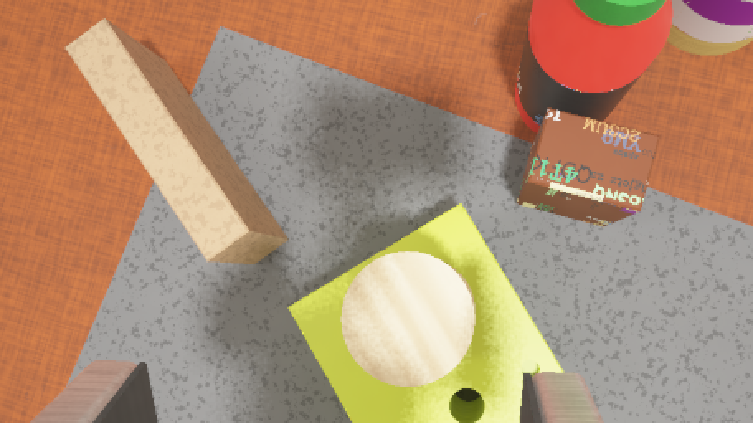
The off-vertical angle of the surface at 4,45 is 90°.
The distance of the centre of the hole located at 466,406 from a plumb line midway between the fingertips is 3.2 centimeters.
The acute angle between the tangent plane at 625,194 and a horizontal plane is 0°.
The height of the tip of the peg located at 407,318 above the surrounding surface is 6.1 centimeters.
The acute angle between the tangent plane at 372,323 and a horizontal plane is 0°.
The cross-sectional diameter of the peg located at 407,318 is 3.9 centimeters.
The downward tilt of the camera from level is 79°.
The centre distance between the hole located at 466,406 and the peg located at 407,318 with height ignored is 4.0 centimeters.
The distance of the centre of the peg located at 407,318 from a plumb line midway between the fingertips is 1.6 centimeters.
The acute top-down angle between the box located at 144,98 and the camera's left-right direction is 55°.
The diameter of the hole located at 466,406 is 1.4 centimeters.
